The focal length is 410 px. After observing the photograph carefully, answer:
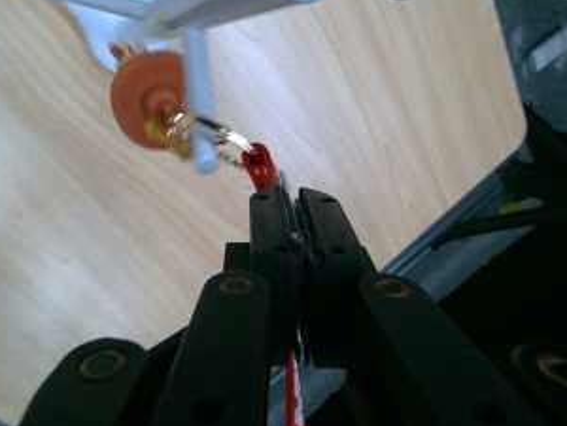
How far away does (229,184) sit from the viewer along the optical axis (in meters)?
0.359

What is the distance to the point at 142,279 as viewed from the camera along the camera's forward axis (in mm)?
352

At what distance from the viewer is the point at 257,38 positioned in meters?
0.328

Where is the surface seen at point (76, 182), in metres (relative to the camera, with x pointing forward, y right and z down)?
(0.304, -0.159, -0.023)

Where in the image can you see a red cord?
(263, 167)

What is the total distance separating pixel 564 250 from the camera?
4.358 feet

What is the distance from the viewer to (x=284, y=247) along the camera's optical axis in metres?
0.084

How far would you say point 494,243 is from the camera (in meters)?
1.462

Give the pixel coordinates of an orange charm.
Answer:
[148,97]

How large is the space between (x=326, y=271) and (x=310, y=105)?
306 millimetres

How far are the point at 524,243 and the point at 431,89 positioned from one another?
122.0cm

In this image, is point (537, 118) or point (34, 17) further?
point (537, 118)

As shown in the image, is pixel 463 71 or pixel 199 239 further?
pixel 463 71

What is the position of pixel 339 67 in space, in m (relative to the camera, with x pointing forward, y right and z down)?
(0.366, 0.049, -0.129)

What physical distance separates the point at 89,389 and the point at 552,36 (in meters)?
1.735

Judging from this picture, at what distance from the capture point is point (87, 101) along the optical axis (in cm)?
29.0

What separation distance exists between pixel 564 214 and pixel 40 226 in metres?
1.459

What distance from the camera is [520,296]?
1305mm

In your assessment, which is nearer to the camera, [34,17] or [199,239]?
[34,17]
